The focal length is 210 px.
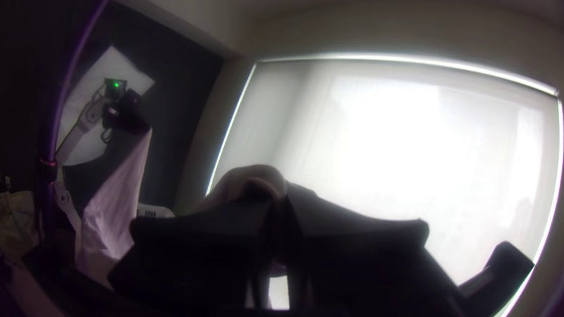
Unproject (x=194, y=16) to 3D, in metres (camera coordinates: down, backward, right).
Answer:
(-1.061, -1.214, -0.675)

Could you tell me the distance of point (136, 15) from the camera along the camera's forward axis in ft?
3.73

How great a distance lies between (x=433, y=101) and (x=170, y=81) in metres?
1.88

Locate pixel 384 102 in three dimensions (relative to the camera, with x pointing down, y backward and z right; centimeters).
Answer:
(-22.7, -77.9, 43.3)

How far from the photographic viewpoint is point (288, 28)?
1272mm

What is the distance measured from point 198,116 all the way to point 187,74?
0.41 metres

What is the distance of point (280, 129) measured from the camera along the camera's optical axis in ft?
3.72

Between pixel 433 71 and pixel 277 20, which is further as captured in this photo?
pixel 277 20

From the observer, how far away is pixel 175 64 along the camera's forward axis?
1.54m

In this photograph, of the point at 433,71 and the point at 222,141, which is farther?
the point at 222,141

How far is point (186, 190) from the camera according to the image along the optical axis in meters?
1.73

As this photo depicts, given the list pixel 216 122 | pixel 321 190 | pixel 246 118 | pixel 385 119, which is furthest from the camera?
pixel 216 122

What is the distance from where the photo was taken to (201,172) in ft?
5.24

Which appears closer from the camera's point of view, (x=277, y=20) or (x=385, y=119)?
(x=385, y=119)

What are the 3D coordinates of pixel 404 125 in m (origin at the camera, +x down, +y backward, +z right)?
(-0.118, -0.706, 0.479)

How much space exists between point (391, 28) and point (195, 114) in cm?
172.0

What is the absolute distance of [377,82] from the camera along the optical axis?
0.81 meters

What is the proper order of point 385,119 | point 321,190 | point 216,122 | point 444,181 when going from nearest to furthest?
point 444,181, point 385,119, point 321,190, point 216,122

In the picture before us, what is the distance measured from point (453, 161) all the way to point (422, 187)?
0.15m

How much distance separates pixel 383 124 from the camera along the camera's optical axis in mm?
769

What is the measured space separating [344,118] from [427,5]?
0.77 meters

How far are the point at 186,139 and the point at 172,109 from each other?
325 mm

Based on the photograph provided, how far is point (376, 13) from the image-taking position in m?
0.83
